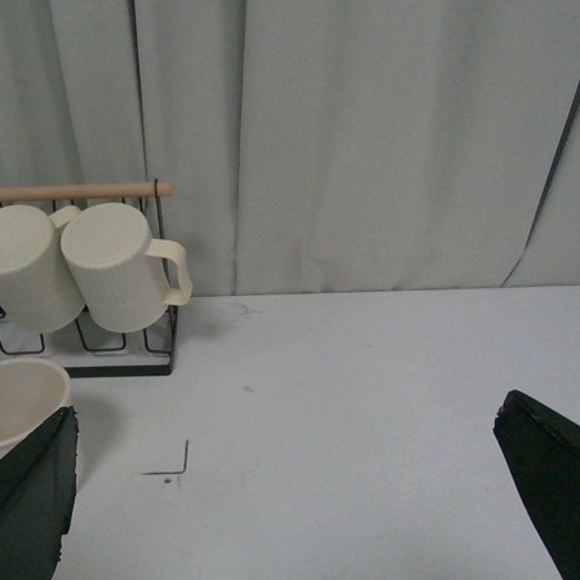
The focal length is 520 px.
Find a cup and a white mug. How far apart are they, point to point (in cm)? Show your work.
Cup: at (13, 252), depth ≈ 41.7 cm
White mug: at (111, 249), depth ≈ 41.8 cm
Offset in the image plane ≈ 8.0 cm
Depth offset = 41.8 - 41.7 = 0.1 cm
Distance = sqrt(offset in the image plane^2 + depth offset^2) = sqrt(8.0^2 + 0.1^2) = 8.0 cm
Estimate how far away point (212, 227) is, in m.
0.58
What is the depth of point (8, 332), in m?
0.57
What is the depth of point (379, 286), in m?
0.64
